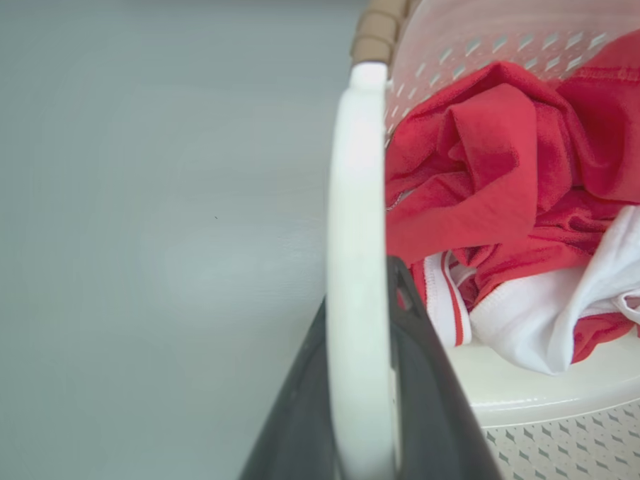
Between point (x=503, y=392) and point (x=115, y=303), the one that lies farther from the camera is point (x=115, y=303).
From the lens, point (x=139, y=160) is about 25 cm away.
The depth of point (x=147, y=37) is 25 cm.
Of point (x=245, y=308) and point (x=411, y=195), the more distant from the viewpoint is point (x=245, y=308).
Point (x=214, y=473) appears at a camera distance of 23 cm.
